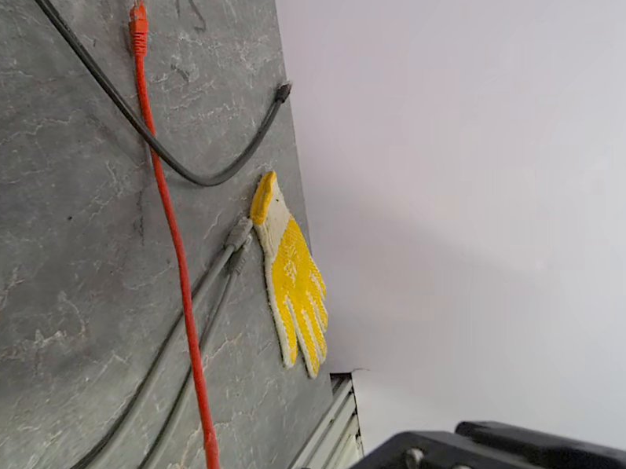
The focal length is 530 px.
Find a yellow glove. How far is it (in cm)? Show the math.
Position in the image: (293, 280)
Edge pixels: (270, 172), (315, 376)
Apparent span = √((315 - 270)² + (376 - 172)²) = 209 px
Physical span ≈ 22.7 cm
Distance = focal length × physical span / apparent span = 530 × 22.7 / 209 = 57.6 cm
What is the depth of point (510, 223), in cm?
65.9
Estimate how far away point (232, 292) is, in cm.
46.3
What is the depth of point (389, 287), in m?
0.73
